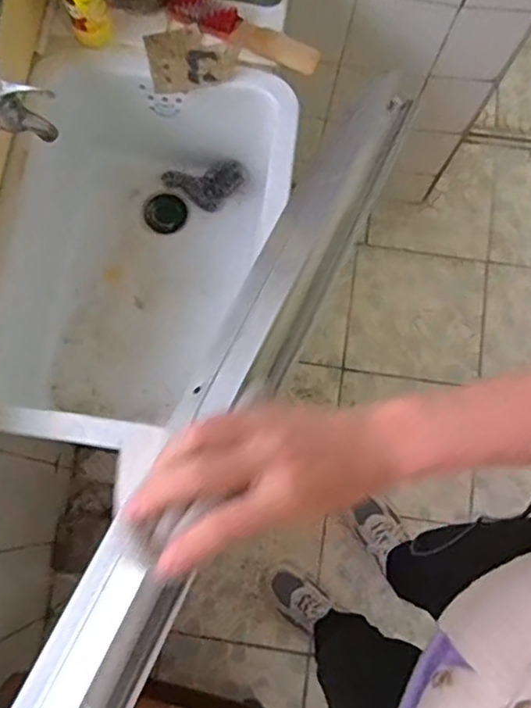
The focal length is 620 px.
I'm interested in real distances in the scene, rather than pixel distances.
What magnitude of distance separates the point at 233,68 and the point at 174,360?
410mm

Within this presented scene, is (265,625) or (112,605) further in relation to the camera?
(265,625)

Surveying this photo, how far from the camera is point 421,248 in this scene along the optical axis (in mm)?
1560

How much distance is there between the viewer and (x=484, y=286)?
1554mm

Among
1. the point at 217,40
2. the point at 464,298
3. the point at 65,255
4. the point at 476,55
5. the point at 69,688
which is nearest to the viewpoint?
the point at 69,688

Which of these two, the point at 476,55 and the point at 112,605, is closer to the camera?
the point at 112,605

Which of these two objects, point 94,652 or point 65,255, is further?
point 65,255

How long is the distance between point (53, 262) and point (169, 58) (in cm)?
33.8

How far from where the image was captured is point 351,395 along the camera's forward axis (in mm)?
1444

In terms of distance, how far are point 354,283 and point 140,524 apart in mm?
1237

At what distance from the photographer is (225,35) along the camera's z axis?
0.851 metres

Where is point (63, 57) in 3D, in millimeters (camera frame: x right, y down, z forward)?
(-276, -402, 838)

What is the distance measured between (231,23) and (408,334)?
86.0cm

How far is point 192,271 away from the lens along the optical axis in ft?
3.172

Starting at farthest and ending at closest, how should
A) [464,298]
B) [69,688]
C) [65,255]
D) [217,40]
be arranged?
[464,298] > [65,255] > [217,40] > [69,688]

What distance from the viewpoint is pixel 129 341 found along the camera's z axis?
94.2cm

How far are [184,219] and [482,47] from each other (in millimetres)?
574

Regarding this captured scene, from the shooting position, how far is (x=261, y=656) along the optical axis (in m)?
1.320

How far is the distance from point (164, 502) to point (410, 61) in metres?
1.008

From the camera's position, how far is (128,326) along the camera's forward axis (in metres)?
0.951

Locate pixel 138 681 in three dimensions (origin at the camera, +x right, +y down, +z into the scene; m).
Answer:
(-0.078, 0.200, 0.363)

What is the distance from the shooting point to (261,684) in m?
1.308

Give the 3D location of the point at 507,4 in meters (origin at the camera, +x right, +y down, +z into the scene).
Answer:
(0.361, -0.525, 0.982)
